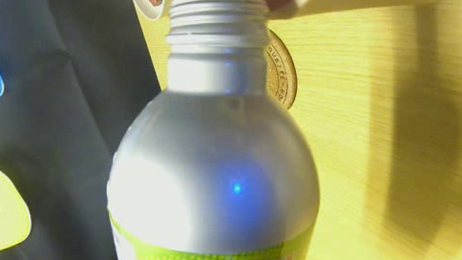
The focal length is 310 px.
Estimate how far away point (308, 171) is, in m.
0.09
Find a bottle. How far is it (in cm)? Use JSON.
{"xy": [212, 181], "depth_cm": 7.2}
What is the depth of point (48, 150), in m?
0.65
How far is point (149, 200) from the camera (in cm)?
7.5
